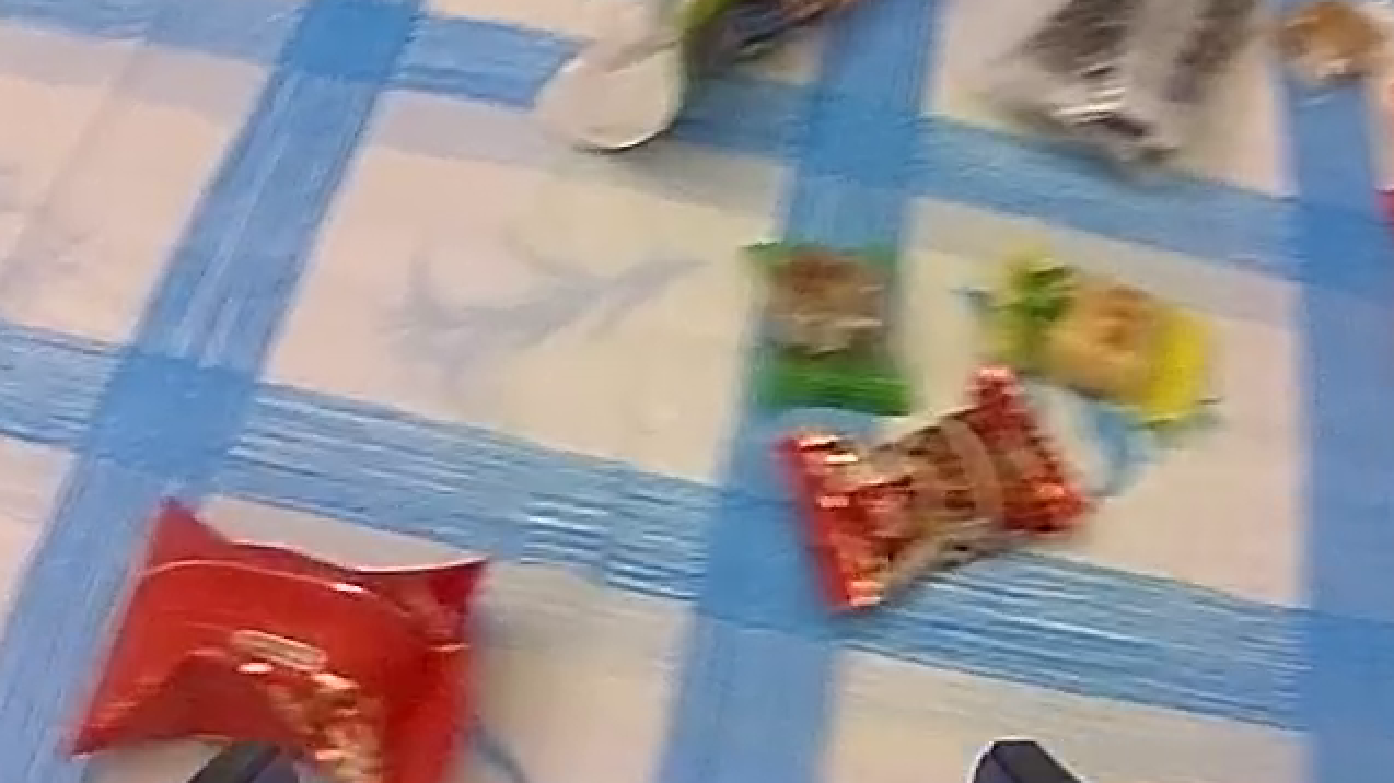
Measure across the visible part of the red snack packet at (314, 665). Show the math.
Real size ≈ 5.9 cm
Edges: (122, 614), (467, 706)
Apparent size = √((467 − 122)² + (706 − 614)²) = 357 px
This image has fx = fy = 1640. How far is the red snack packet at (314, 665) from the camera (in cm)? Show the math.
Depth = focal length × real size / apparent size = 1640 × 5.9 / 357 = 27.1 cm
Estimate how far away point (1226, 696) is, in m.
0.287
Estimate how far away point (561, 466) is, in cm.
31.1
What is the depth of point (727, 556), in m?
0.301
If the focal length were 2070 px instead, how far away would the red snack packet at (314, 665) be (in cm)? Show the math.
Depth = focal length × real size / apparent size = 2070 × 5.9 / 357 = 34.2 cm
